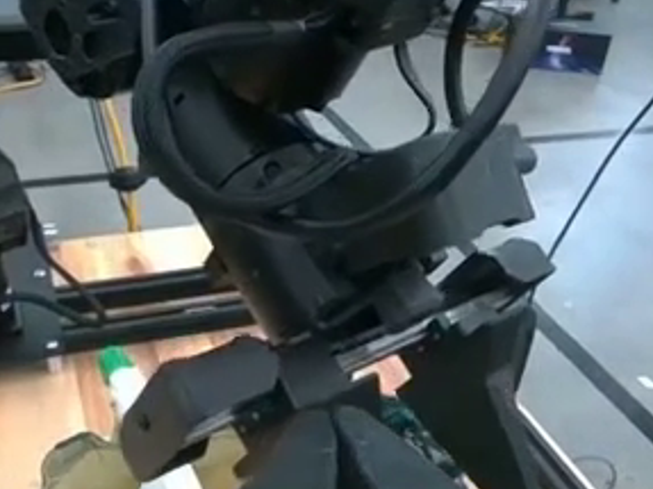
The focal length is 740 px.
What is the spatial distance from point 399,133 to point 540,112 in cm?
83.3

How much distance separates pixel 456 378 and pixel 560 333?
2.022 meters

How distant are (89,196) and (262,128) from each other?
2.464 metres

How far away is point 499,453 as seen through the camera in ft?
0.882

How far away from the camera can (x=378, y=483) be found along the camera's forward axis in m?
0.079

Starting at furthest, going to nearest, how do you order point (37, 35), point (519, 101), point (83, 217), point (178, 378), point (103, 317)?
point (519, 101), point (83, 217), point (103, 317), point (37, 35), point (178, 378)

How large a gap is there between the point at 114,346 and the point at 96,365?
0.025m

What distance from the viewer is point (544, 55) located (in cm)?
440.4

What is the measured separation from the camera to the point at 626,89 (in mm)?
4167

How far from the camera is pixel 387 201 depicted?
0.229m

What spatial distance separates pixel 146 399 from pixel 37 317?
42.8 cm

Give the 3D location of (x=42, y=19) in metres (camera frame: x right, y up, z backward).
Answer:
(-0.117, 0.092, -0.301)

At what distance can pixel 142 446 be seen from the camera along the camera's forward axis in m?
0.215

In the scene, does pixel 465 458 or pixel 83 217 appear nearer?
pixel 465 458

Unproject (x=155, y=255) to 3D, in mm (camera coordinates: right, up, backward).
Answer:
(-171, -12, -725)

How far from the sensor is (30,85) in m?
3.415

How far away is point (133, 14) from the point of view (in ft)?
0.890

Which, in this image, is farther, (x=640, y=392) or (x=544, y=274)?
(x=640, y=392)

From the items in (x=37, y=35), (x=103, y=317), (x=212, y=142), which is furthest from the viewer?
(x=103, y=317)

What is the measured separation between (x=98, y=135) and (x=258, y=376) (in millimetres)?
2977

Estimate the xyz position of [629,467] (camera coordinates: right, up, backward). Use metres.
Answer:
(0.705, -0.524, -1.743)

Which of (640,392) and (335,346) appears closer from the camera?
(335,346)

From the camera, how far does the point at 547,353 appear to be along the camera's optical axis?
2098mm
